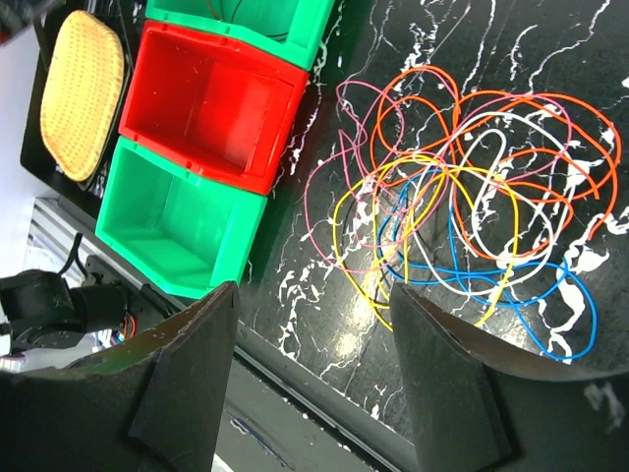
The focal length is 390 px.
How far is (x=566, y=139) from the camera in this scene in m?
0.268

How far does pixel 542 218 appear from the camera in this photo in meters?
0.277

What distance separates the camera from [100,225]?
1.418ft

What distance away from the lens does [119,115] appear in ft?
1.528

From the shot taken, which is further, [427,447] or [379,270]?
[379,270]

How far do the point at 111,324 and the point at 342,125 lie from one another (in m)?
0.398

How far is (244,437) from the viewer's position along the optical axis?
426mm

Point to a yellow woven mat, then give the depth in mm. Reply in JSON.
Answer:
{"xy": [85, 88], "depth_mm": 531}

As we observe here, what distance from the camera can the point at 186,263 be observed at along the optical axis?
17.10 inches

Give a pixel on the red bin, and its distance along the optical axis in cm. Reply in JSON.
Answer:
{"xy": [211, 104], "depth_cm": 44.5}

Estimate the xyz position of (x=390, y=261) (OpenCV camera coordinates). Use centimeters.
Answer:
(6.3, 1.8, 33.8)

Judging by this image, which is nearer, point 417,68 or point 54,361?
point 417,68

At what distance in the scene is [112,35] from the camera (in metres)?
0.455

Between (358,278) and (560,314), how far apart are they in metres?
0.160

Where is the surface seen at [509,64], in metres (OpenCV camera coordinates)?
(0.144, -0.132, 0.286)

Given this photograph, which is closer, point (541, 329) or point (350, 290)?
point (541, 329)

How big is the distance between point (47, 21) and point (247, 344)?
54.1 cm

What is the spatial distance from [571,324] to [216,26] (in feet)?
1.212

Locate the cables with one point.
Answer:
(462, 196)

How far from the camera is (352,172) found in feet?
1.168
